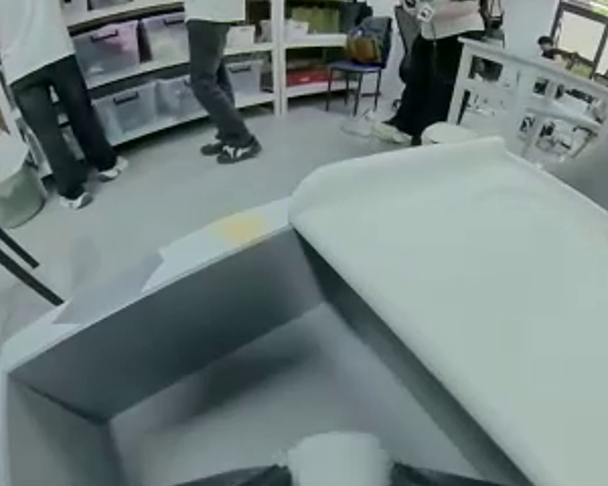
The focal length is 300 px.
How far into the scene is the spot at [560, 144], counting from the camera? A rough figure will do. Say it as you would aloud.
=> two hundred sixty-seven centimetres
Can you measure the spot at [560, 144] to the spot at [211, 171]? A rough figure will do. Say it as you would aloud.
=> three hundred forty-one centimetres
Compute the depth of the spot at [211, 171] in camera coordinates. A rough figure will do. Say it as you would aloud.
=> one hundred ninety-one centimetres
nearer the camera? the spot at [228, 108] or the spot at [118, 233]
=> the spot at [118, 233]
